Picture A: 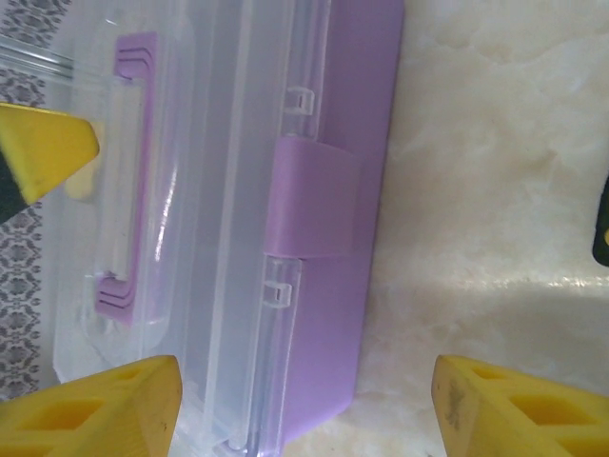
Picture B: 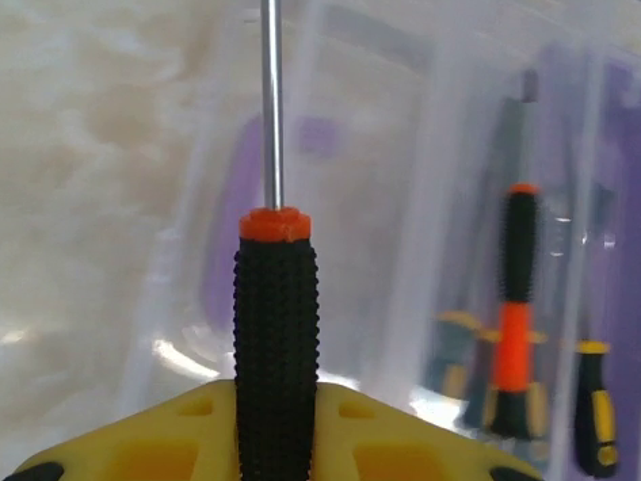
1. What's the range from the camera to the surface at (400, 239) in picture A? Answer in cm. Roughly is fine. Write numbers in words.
twenty-one centimetres
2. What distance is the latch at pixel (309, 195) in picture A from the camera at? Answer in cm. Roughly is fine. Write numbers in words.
fifteen centimetres
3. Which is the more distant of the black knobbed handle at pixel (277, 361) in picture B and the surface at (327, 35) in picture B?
the surface at (327, 35) in picture B
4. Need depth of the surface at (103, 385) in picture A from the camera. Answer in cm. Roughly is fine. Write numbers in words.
seven centimetres
